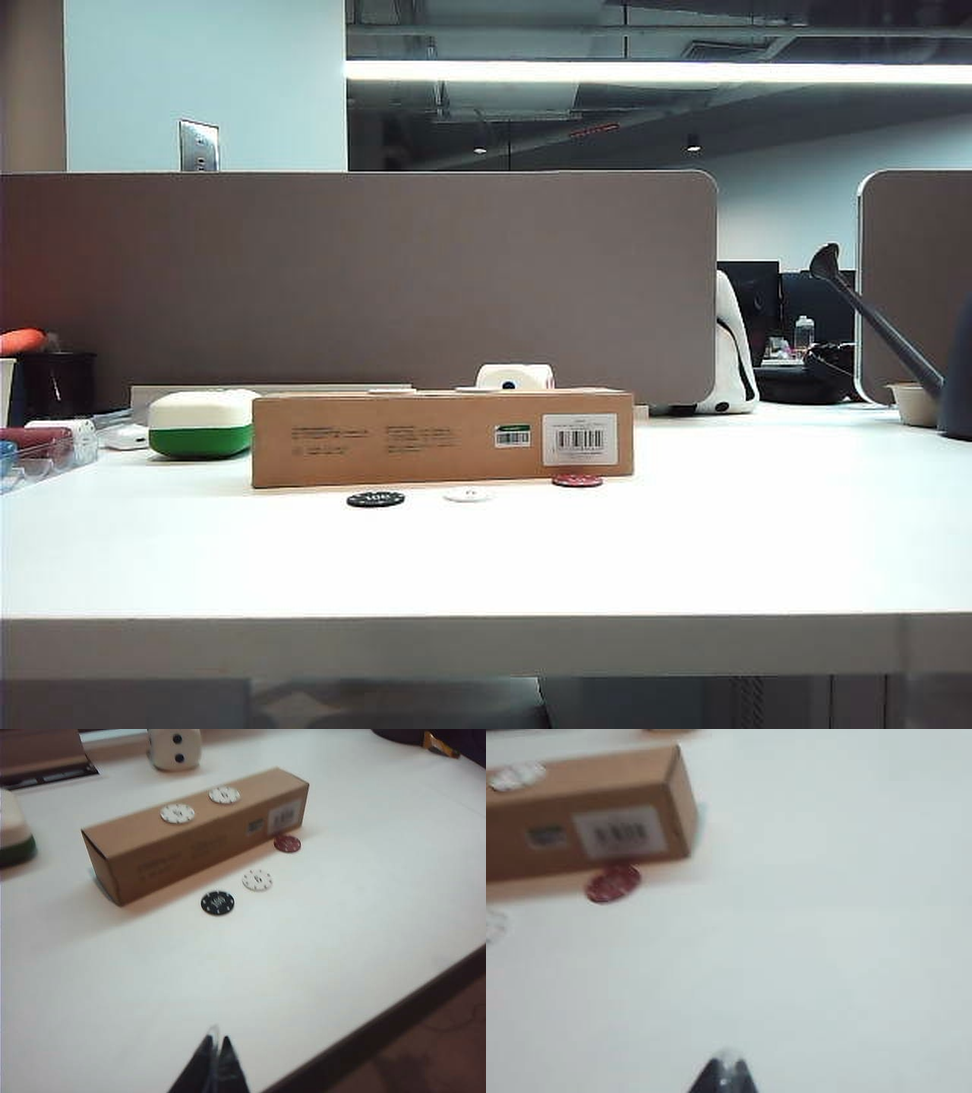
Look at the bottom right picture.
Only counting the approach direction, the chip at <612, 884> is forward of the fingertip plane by 278 mm.
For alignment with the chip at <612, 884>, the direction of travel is left.
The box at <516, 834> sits 382 mm from the gripper's fingertips.
